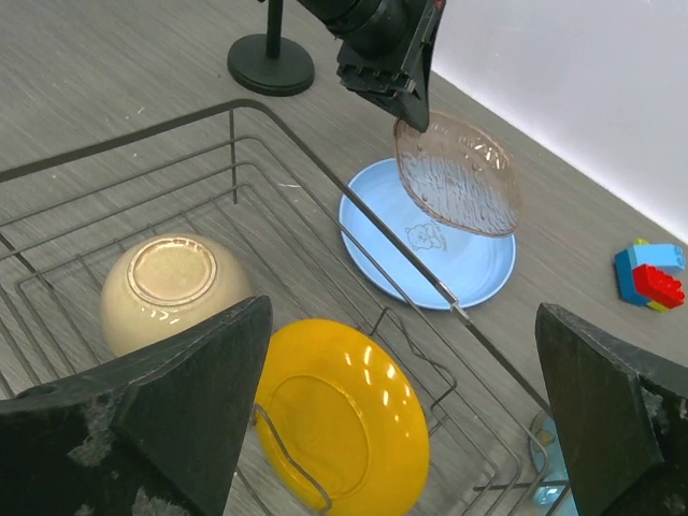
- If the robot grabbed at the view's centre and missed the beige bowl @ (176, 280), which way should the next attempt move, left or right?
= left
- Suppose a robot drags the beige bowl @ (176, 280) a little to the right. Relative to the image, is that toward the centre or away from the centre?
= toward the centre
